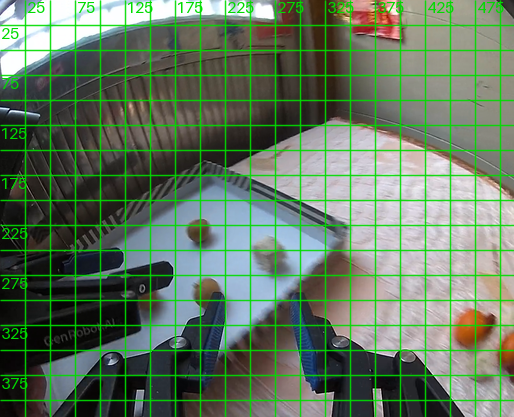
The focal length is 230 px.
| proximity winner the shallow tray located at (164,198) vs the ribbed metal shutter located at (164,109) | shallow tray |
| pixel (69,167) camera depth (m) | 0.264 |
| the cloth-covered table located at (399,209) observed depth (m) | 0.252 |
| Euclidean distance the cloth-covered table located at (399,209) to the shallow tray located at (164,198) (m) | 0.311 |
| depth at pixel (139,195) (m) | 0.384 |
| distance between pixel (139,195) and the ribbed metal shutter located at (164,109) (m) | 0.164 |
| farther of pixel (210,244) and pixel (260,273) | pixel (210,244) |
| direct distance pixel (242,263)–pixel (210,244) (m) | 0.046 |
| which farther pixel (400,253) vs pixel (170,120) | pixel (170,120) |
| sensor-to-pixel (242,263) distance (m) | 0.208 |
